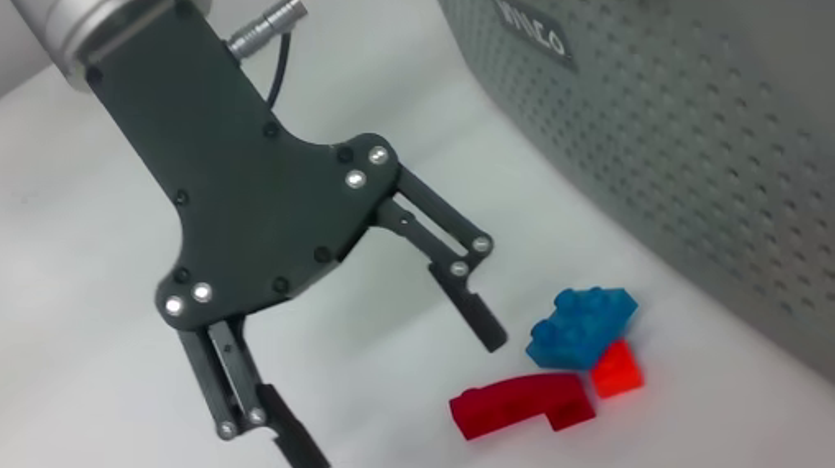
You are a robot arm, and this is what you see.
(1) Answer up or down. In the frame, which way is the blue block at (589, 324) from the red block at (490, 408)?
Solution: Up
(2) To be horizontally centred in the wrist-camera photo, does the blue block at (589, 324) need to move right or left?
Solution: Left
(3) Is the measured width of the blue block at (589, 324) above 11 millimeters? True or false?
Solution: True
